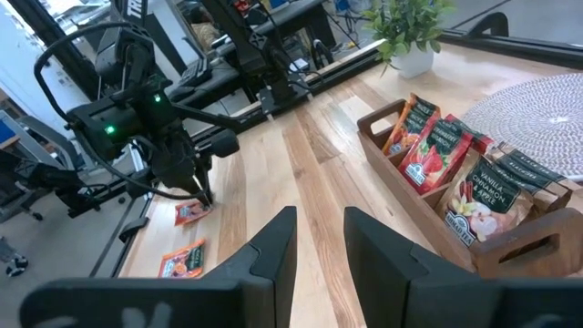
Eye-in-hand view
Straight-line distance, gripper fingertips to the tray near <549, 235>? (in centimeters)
roughly 18 cm
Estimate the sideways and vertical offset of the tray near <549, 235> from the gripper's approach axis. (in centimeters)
16 cm right, 5 cm down
